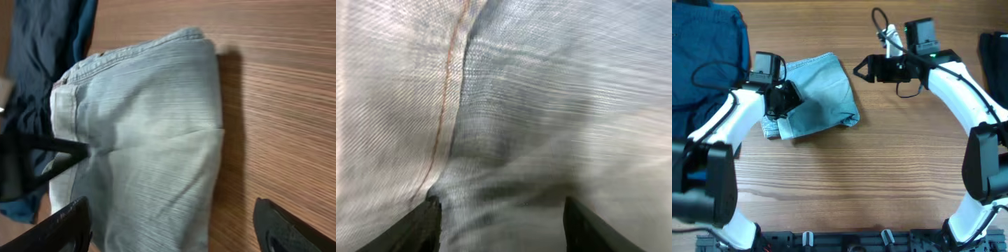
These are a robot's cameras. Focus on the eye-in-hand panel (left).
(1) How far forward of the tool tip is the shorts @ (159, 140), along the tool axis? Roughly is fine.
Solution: 11cm more.
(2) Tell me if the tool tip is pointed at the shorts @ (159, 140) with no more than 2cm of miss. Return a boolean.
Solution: false
